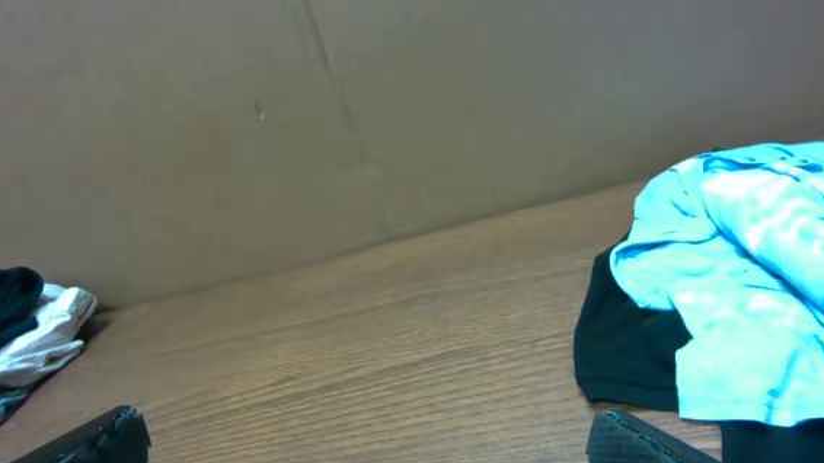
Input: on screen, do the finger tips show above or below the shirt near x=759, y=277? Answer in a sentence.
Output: The finger tips appear below the shirt near x=759, y=277 in the picture.
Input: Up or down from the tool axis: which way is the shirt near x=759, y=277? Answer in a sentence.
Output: To aim directly at the shirt near x=759, y=277, the end effector must shift, in its own frame, down.
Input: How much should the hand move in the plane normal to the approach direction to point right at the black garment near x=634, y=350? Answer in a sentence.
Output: It's 186 millimetres to the right and 123 millimetres down in the gripper's frame.
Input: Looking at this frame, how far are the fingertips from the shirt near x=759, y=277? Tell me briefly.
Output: Something like 358 millimetres.
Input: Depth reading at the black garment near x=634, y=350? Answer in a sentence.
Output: The black garment near x=634, y=350 sits about 329 millimetres away.
